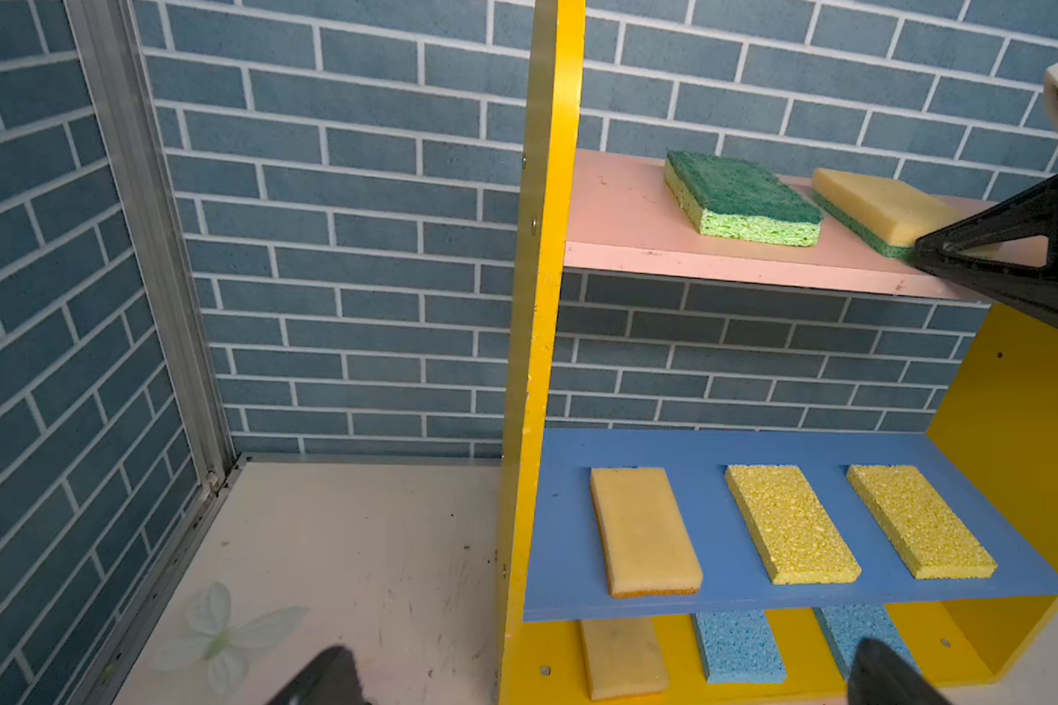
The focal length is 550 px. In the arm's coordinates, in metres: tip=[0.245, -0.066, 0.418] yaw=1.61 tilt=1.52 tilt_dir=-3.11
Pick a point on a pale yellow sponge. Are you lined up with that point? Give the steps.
Pale yellow sponge: pixel (797, 538)
Spot straight below the gripper: below the image
Gap right in the image: about 0.221 m
Gap up in the image: about 0.281 m
Image right, in the arm's axes = (cos(yaw), sin(yaw)) = (cos(1.61), sin(1.61)) = (-0.039, 0.999)
Image up, in the arm's axes = (-sin(yaw), cos(yaw)) = (-0.999, -0.039)
Move = gap right * image right + gap up * image up = 0.221 * (-0.039, 0.999) + 0.281 * (-0.999, -0.039) = (-0.289, 0.210) m
Goal = tip + move = (0.245, -0.066) + (-0.289, 0.210) = (-0.044, 0.144) m
Distance to move = sqrt((-0.289)^2 + 0.210^2) = 0.357 m
Lined up (within 0.02 m)? 0.357 >= 0.02, so no
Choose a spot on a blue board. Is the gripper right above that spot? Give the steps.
Blue board: pixel (566, 593)
Spot straight below the gripper: below the image
Gap right in the image: about 0.025 m
Gap up in the image: about 0.225 m
Image right, in the arm's axes = (cos(yaw), sin(yaw)) = (cos(1.61), sin(1.61)) = (-0.039, 0.999)
Image up, in the arm's axes = (-sin(yaw), cos(yaw)) = (-0.999, -0.039)
Move = gap right * image right + gap up * image up = 0.025 * (-0.039, 0.999) + 0.225 * (-0.999, -0.039) = (-0.226, 0.016) m
Goal = tip + move = (0.245, -0.066) + (-0.226, 0.016) = (0.019, -0.050) m
Distance to move = sqrt((-0.226)^2 + 0.016^2) = 0.227 m
Lined up (within 0.02 m)? 0.227 >= 0.02, so no
